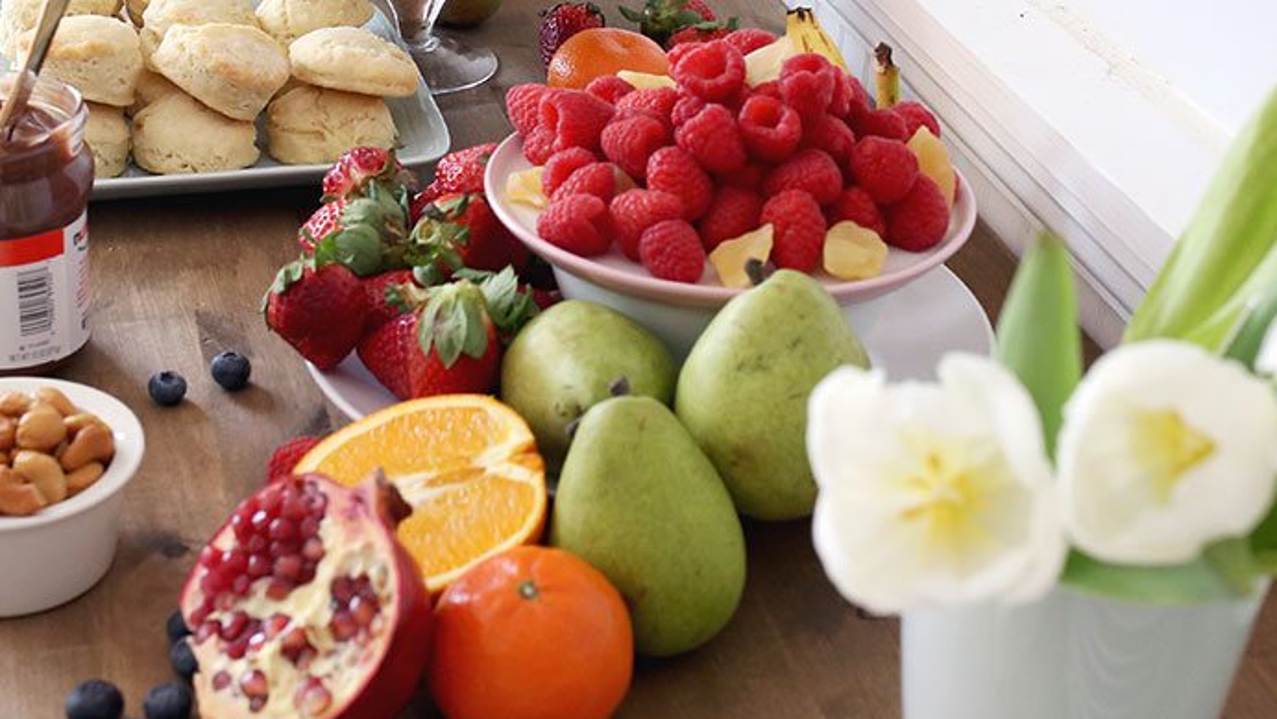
true width of the green pear near column 651, row 522: 0.06 metres.
length estimate for the green pear near column 651, row 522: 0.09 metres.
the pink bowl of raspberries near column 727, row 180 camera range: 1.17 metres.
distance between the white bowl of cashews near column 6, row 516 and the green pear near column 651, row 522: 0.22 metres.
longest extent of the pink bowl of raspberries near column 727, row 180: 0.18 metres.
depth at the green pear near column 651, row 522: 1.03 metres.
